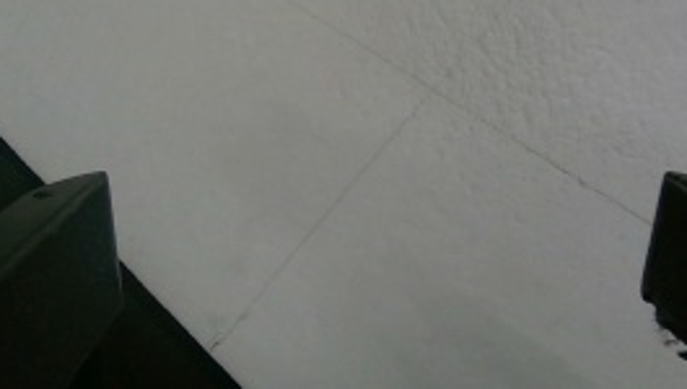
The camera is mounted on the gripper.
From the viewpoint of this photo, point [333, 24] is 20.4 cm away.
When point [356, 6] and point [84, 226] are compared by camera distance, the farther is point [356, 6].
Comparing point [530, 182] and point [37, 73], the more distant object is point [37, 73].
Point [263, 14] lies at roughly 21.1 cm from the camera.
